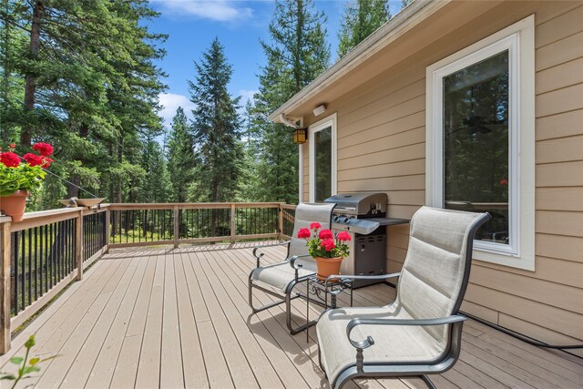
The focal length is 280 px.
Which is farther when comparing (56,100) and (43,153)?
(56,100)

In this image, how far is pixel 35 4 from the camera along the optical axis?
6.23m

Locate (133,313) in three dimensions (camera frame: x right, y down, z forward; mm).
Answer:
(-1530, 1155, 2727)

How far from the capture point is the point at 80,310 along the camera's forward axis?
2.80 metres

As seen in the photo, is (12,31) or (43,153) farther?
(12,31)

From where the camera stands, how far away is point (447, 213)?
164 centimetres

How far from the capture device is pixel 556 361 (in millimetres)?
1923

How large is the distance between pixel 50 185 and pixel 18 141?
1194 mm

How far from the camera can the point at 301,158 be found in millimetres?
5773

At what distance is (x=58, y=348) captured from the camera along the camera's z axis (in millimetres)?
2125

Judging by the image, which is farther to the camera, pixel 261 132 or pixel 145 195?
pixel 145 195

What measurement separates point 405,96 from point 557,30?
1.37m

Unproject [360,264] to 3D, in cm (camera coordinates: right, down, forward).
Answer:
(81, 83, 332)

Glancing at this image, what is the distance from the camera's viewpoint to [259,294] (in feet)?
10.6

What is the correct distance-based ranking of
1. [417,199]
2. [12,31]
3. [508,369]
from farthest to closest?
[12,31], [417,199], [508,369]

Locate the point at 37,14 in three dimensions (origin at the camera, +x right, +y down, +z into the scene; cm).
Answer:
(-565, -401, 627)

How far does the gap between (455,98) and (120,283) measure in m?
4.41

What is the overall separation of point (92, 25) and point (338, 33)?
8.46 metres

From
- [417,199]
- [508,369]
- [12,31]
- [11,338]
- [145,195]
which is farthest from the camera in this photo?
[145,195]

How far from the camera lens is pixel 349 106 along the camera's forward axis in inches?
167

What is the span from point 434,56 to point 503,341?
268 centimetres

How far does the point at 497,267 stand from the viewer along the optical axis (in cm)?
239

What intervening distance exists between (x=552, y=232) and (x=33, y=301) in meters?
4.40
